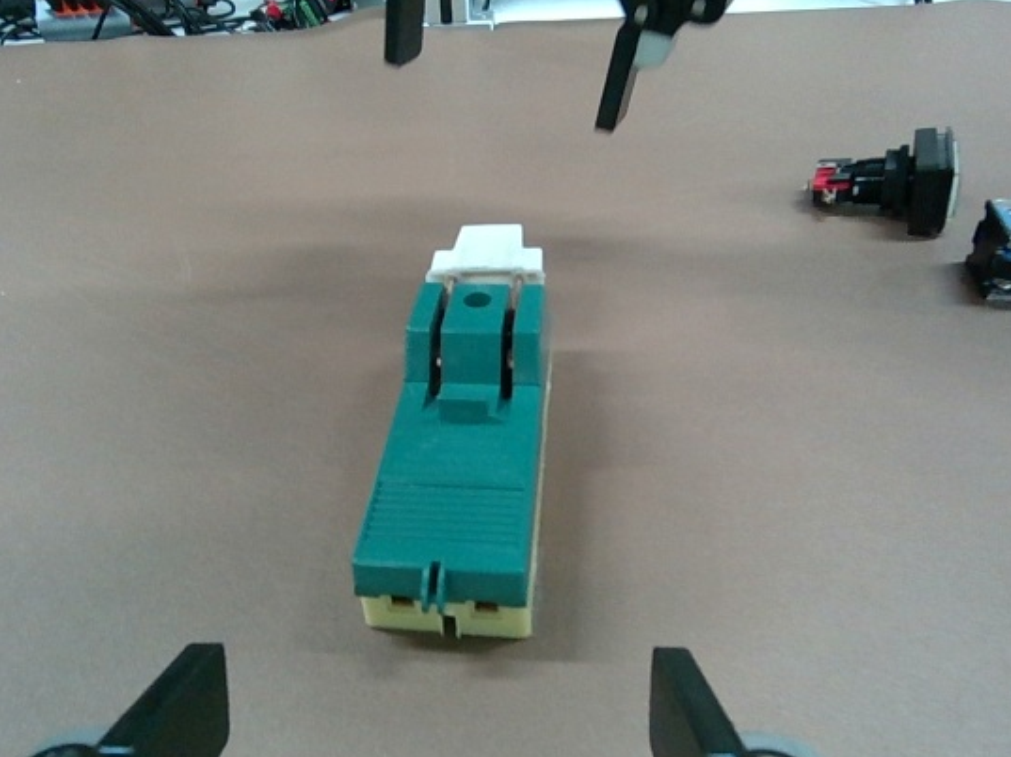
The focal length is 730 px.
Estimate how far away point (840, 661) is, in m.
0.181
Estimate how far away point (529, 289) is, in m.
0.231
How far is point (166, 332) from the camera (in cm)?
30.8
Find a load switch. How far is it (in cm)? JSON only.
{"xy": [456, 460], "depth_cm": 19.8}
